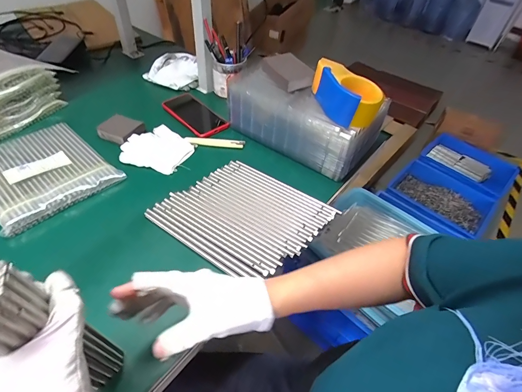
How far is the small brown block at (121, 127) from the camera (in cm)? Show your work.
Edges: (102, 139), (137, 120)
Real size ≈ 8.3 cm
Apparent size = √((137 - 102)² + (139 - 120)²) = 40 px
Focal length ≈ 310 px
Depth = focal length × real size / apparent size = 310 × 8.3 / 40 = 64.3 cm
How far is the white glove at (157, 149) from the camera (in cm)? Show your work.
Edges: (127, 138), (191, 156)
Real size ≈ 13.1 cm
Apparent size = √((191 - 127)² + (156 - 138)²) = 66 px
Depth = focal length × real size / apparent size = 310 × 13.1 / 66 = 61.5 cm
